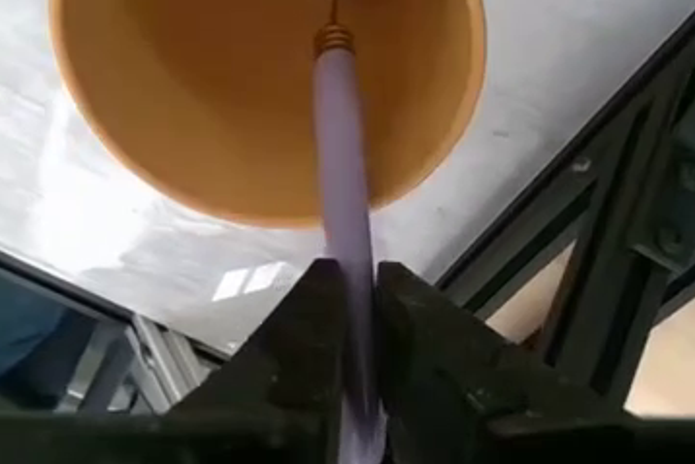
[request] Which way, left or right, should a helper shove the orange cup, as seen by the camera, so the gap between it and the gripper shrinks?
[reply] Right.
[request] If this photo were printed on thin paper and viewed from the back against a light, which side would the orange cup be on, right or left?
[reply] Right.
